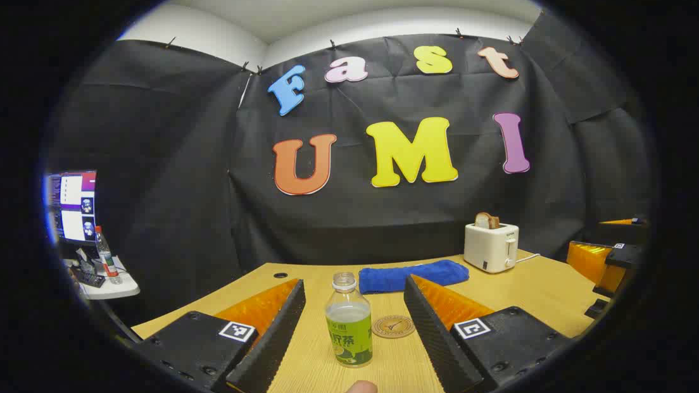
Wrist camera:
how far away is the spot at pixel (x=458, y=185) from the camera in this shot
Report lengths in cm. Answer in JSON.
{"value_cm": 65.3}
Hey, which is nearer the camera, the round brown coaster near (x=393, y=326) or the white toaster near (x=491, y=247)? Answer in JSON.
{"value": "round brown coaster"}
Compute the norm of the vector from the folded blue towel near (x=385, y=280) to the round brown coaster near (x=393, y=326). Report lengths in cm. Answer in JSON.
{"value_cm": 20.9}
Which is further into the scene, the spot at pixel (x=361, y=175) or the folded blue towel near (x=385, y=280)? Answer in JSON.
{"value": "spot at pixel (x=361, y=175)"}
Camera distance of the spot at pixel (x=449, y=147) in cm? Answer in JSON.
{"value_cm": 66.3}
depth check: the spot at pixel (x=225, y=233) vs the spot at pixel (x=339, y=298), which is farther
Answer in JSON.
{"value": "spot at pixel (x=225, y=233)"}
